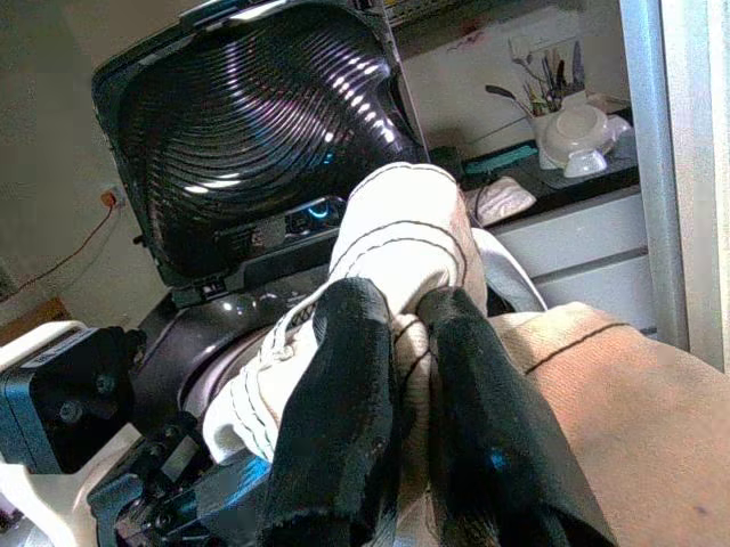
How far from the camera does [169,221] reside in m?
0.747

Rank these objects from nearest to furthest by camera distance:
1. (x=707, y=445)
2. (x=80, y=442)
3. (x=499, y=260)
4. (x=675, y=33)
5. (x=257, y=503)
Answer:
(x=707, y=445) < (x=257, y=503) < (x=80, y=442) < (x=675, y=33) < (x=499, y=260)

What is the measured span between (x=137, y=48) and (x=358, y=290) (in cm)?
76.1

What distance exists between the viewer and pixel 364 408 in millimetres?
61

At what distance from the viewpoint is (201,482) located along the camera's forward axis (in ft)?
0.475

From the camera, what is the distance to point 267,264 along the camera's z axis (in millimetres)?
794

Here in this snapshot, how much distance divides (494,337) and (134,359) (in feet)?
0.526

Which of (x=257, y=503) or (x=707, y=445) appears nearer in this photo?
(x=707, y=445)

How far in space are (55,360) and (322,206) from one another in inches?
23.58

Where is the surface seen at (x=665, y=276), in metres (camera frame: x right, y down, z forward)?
(0.195, 0.004, 0.297)

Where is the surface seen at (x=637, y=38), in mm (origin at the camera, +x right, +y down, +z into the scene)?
(151, -129, 255)

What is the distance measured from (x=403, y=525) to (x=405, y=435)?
1.4 cm

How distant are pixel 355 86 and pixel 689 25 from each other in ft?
1.612

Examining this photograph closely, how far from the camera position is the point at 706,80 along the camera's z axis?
0.233 metres

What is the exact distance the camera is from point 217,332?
0.750 meters

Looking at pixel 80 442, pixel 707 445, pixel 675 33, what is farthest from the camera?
pixel 675 33

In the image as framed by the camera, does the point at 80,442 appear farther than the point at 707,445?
Yes

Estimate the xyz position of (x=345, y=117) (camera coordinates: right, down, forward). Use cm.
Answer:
(-2.9, -22.2, 67.5)

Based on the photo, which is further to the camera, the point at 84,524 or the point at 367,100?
the point at 367,100

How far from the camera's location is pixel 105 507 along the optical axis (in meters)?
0.156

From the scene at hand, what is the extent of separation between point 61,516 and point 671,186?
334 millimetres

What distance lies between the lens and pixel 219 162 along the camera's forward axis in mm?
703

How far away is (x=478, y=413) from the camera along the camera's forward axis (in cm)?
6.2
